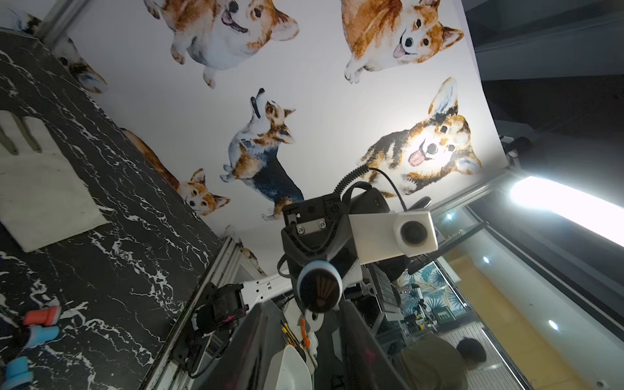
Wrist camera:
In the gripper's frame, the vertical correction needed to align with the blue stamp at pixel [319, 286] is 3.0 cm down.
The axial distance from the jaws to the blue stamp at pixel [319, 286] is 3.9 cm.
